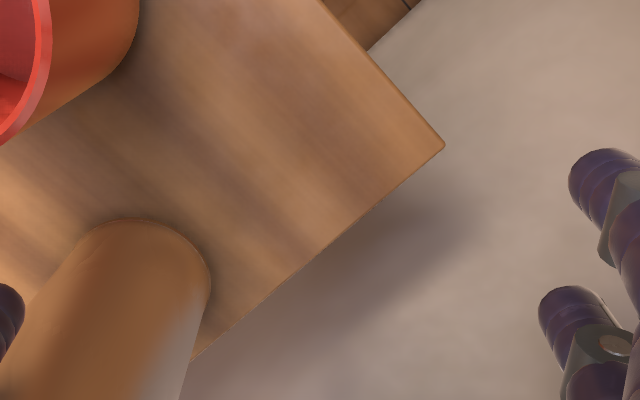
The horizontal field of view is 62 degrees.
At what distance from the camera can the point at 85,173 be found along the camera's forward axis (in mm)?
234

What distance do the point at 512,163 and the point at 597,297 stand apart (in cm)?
19.7

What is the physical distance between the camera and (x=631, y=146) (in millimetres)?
273

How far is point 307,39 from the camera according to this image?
0.215 metres

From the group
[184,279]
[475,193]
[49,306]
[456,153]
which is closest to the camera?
[49,306]

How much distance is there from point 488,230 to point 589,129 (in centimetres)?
8.3

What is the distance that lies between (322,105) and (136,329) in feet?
0.378

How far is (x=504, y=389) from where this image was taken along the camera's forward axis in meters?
0.223

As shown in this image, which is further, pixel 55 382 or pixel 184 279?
pixel 184 279

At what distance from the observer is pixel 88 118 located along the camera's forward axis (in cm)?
22.4

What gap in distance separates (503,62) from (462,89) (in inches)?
1.72

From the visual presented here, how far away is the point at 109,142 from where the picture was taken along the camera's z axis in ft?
0.750

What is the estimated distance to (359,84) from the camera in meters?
0.223

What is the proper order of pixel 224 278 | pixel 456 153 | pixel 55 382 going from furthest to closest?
1. pixel 456 153
2. pixel 224 278
3. pixel 55 382

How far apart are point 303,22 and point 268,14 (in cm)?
1.4

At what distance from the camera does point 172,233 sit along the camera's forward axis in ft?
0.792

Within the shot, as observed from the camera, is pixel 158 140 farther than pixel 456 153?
No

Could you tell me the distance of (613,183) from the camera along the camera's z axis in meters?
0.127

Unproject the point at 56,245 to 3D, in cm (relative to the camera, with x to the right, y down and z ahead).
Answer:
(-12.3, 2.1, 24.7)

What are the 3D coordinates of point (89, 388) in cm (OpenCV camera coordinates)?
(-6.5, 5.3, 14.9)

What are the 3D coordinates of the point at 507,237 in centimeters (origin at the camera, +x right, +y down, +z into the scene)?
(10.4, 2.1, 29.4)

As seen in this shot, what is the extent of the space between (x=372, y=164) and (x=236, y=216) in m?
0.067

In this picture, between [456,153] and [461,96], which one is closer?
[456,153]
